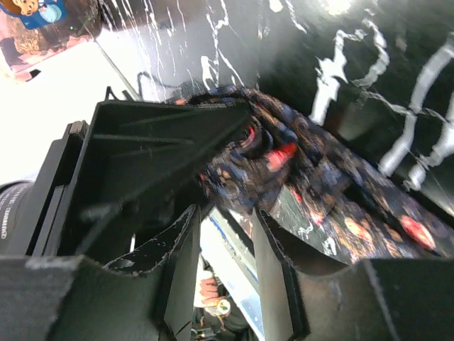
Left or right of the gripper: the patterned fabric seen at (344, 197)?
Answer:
Right.
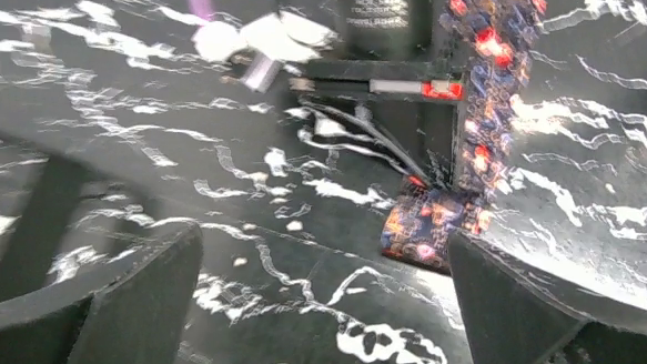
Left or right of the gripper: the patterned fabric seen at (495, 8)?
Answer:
Right.
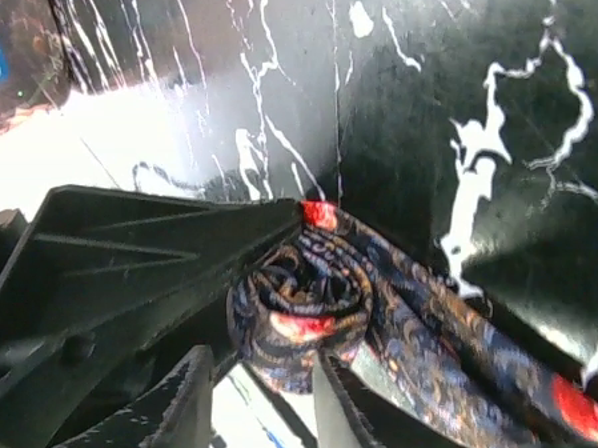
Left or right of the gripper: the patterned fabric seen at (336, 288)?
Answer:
Right.
